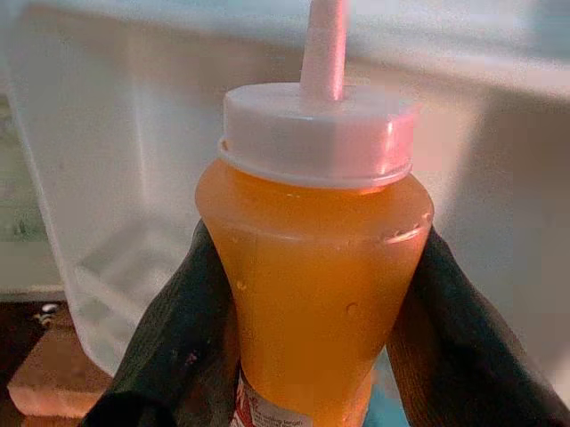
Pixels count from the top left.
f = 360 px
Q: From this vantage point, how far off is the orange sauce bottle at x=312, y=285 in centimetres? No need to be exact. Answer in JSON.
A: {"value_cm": 6}
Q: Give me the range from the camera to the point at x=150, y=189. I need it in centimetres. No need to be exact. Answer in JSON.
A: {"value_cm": 31}
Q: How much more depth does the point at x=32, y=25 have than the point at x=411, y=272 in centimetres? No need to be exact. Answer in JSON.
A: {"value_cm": 15}
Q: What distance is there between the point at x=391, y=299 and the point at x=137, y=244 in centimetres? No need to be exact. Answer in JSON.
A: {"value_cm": 32}
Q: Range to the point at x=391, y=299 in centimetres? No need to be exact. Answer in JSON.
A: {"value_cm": 6}
